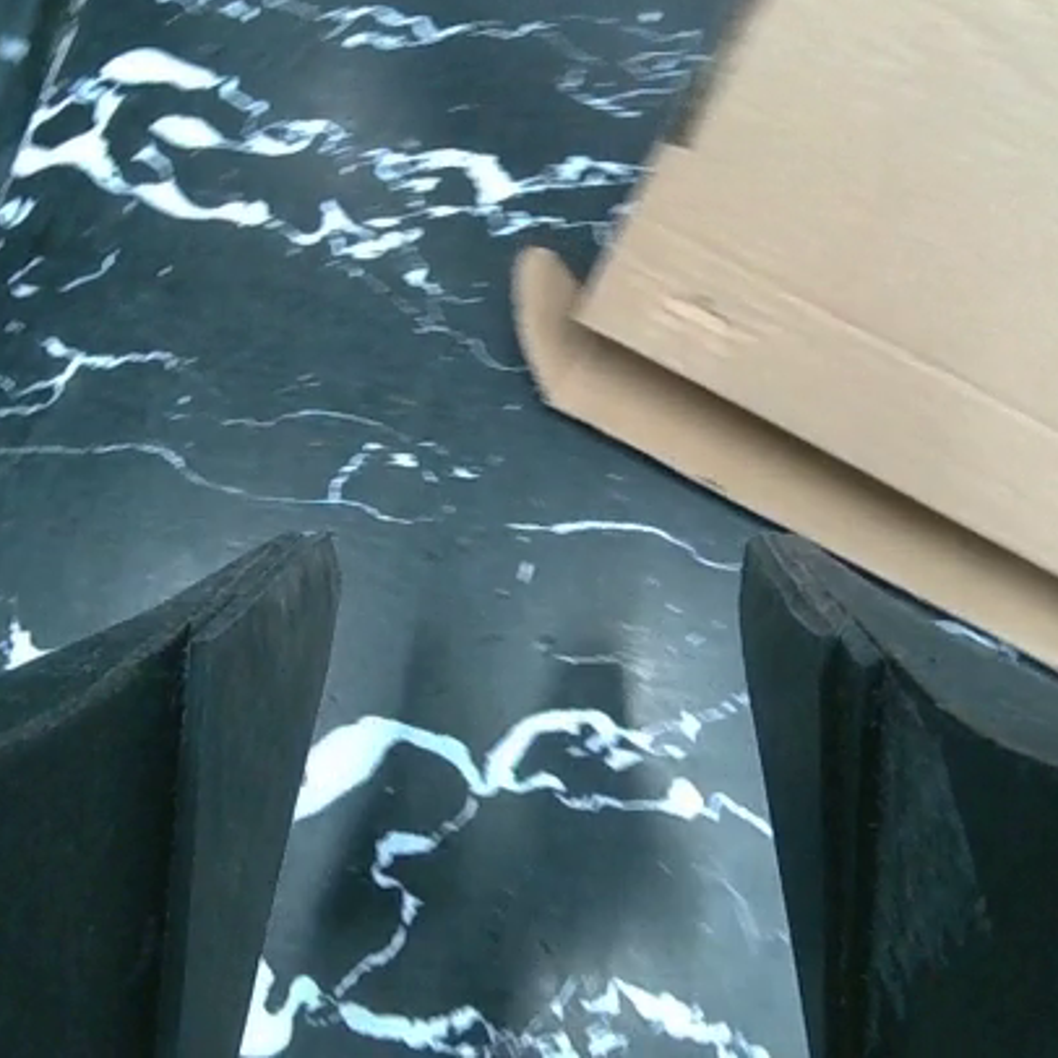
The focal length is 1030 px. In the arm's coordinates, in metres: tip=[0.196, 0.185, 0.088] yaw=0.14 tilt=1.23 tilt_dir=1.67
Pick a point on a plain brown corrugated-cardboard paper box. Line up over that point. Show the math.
Plain brown corrugated-cardboard paper box: pixel (960, 243)
Where the gripper would land: (494, 637)
Offset right in the picture ≈ 0.083 m
Offset up in the picture ≈ 0.066 m
Picture right, in the arm's axes = (cos(yaw), sin(yaw)) = (cos(0.14), sin(0.14)) = (0.990, 0.140)
Picture up, in the arm's axes = (-sin(yaw), cos(yaw)) = (-0.140, 0.990)
Move = offset right * picture right + offset up * picture up = 0.083 * (0.990, 0.140) + 0.066 * (-0.140, 0.990) = (0.073, 0.077) m
New position = tip + move = (0.196, 0.185) + (0.073, 0.077) = (0.269, 0.262) m
Length of the move = sqrt(0.073^2 + 0.077^2) = 0.106 m
Lined up before moving (within 0.02 m)? 0.106 >= 0.02, so no
